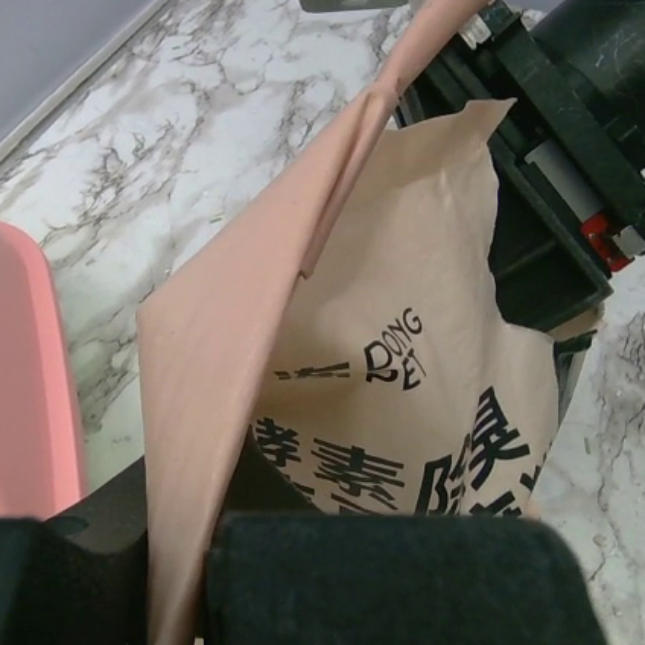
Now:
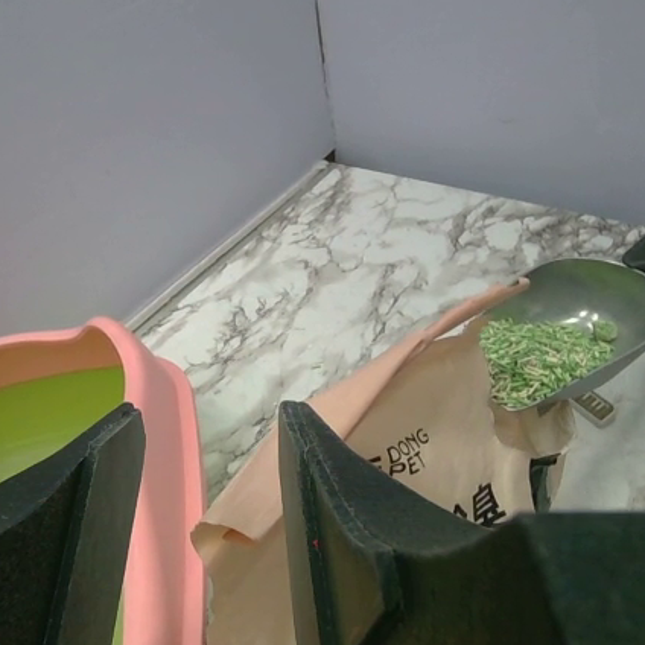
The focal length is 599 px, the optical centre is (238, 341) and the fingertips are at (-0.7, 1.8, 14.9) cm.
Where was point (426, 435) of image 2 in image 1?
[417, 320]
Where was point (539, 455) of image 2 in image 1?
[563, 336]
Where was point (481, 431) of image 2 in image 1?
[489, 309]
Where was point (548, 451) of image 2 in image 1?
[574, 328]
